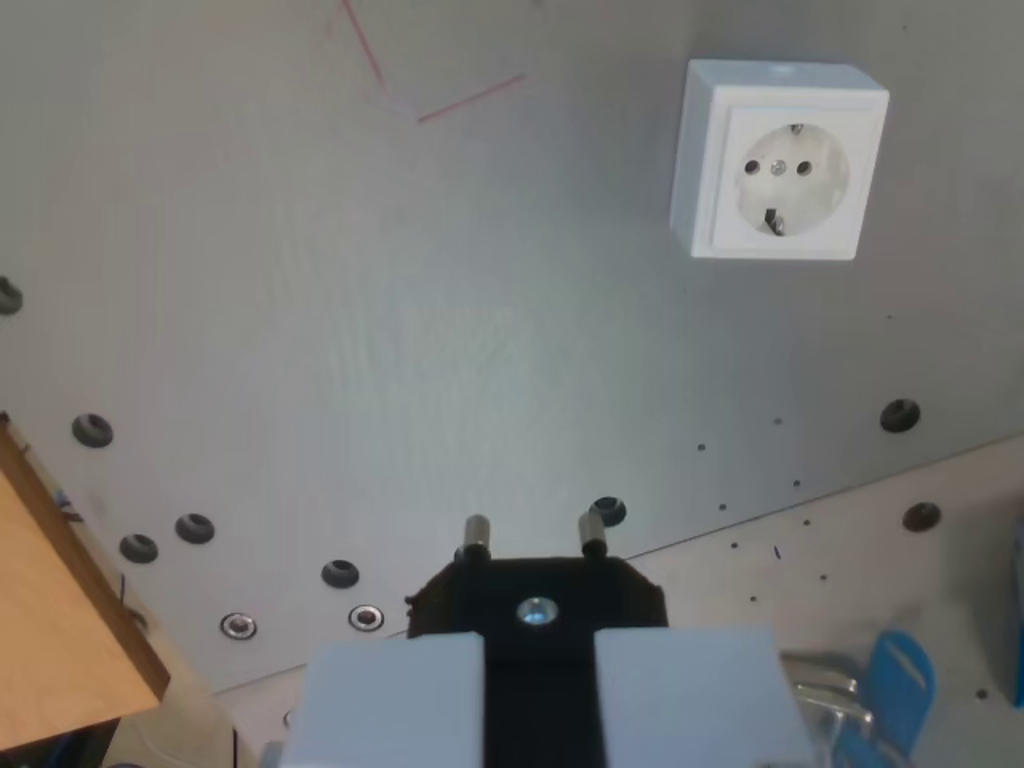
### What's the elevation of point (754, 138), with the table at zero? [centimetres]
5.1

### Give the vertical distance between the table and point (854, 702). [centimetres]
2.0

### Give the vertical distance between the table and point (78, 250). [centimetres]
0.0

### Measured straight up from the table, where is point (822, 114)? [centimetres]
5.1

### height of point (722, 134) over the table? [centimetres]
4.8

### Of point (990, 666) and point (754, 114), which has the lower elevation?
point (990, 666)

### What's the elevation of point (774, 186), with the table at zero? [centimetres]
3.4

